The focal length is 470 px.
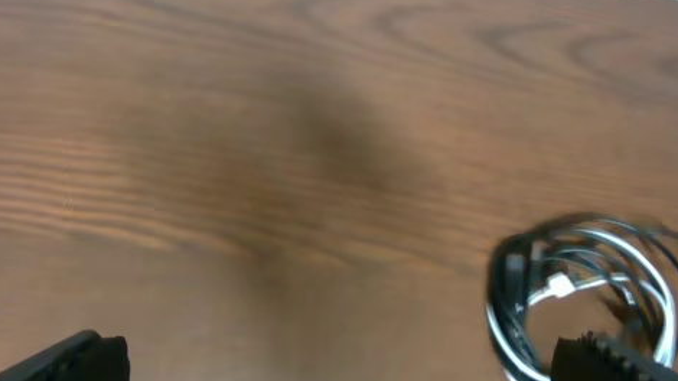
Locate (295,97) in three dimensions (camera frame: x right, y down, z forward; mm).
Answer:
(-39, -83, 421)

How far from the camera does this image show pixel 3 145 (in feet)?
1.216

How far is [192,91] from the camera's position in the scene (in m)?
0.411

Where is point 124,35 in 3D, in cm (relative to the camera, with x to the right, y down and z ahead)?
(-19.4, -14.0, 42.4)

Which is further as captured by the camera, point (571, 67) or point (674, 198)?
point (571, 67)

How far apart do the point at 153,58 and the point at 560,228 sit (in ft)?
1.266

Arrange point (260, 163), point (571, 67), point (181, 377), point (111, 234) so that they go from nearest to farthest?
1. point (181, 377)
2. point (111, 234)
3. point (260, 163)
4. point (571, 67)

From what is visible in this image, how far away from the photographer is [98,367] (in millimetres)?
85

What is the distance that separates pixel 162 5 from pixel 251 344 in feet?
1.056

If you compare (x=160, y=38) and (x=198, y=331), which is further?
(x=160, y=38)

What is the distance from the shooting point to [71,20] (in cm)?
42.4

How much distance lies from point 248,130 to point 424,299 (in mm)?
201

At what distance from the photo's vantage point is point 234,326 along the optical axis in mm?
339

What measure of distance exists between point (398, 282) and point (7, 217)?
0.300m

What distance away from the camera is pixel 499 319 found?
351 mm

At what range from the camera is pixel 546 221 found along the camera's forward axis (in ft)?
1.324

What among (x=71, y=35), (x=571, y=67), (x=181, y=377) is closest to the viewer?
(x=181, y=377)

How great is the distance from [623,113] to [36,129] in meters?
0.536

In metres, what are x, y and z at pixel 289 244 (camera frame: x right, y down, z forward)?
(-0.039, 0.042, 0.368)

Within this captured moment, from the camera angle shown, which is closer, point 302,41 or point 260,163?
point 260,163

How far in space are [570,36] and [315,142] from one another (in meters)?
0.306

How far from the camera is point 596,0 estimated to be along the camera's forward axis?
1.708ft

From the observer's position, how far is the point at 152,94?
1.326 feet
